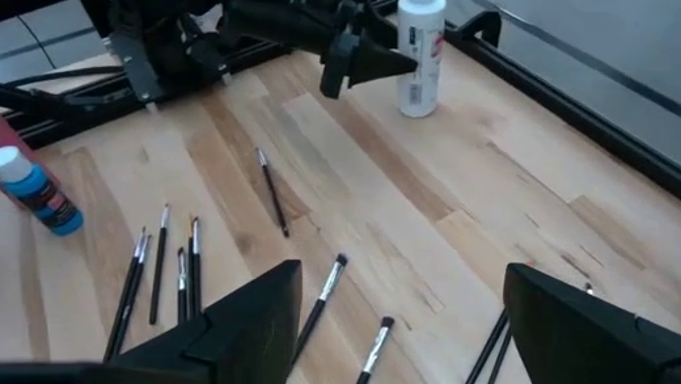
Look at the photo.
How far off is the point at <248, 173> from whoever took this picture? [centimetres] Leave out the unit.
Answer: 49.5
How far off is the point at <232, 16> from whoever took this picture? [centimetres] Leave out the unit.
Answer: 43.9
How far off is the point at <583, 72> from whoever took this picture? [centimetres] Leave out the unit.
Answer: 196.2
